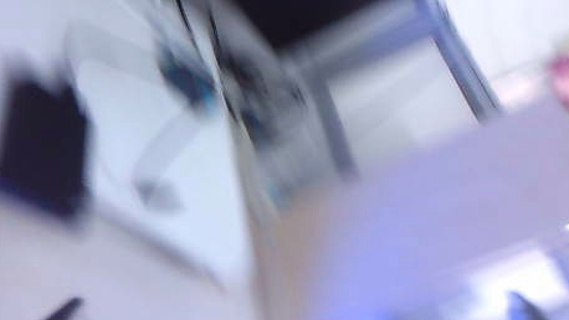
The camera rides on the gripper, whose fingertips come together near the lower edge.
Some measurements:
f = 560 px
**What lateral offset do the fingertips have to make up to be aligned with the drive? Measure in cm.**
21.7 left

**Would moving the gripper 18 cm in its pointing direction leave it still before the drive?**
Yes

